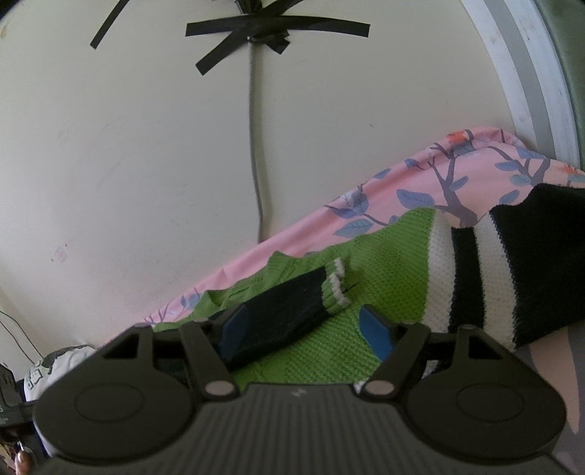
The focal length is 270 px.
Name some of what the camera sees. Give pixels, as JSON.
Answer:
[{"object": "sleeve", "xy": [288, 311]}, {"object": "grey cable", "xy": [252, 145]}]

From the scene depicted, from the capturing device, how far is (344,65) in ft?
0.78

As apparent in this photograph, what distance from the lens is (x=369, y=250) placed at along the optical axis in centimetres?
19.6

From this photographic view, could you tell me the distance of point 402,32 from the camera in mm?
215

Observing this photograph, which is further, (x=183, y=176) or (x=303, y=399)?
(x=183, y=176)

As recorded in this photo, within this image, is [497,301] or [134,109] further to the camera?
[134,109]

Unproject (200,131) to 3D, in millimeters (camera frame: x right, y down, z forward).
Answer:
(-111, -123, 265)

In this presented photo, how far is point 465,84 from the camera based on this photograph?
0.780ft

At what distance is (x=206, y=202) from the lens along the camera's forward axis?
30.5cm

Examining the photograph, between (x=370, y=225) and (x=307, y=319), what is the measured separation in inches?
5.08

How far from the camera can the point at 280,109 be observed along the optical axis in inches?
10.18

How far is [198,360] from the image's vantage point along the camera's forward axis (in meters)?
0.07

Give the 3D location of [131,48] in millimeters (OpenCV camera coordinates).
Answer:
(-201, -229, 208)

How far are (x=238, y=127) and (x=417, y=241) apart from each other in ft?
0.70

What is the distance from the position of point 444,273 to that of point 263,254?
21.5 centimetres

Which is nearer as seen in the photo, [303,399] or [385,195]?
[303,399]

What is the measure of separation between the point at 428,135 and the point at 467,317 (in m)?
0.23

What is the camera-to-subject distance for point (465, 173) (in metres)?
0.22
